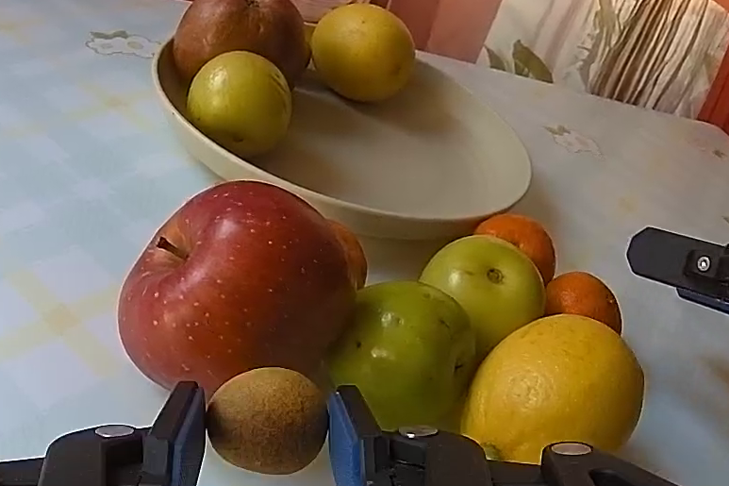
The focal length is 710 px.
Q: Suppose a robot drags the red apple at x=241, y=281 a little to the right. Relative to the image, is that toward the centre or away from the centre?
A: toward the centre
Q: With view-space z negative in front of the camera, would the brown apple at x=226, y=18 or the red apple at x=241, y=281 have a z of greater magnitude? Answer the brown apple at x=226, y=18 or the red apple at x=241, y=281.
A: the brown apple
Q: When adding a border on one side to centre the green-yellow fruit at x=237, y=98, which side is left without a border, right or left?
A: right
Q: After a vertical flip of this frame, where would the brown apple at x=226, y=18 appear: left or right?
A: left
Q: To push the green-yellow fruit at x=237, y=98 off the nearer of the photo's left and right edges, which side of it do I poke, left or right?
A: right
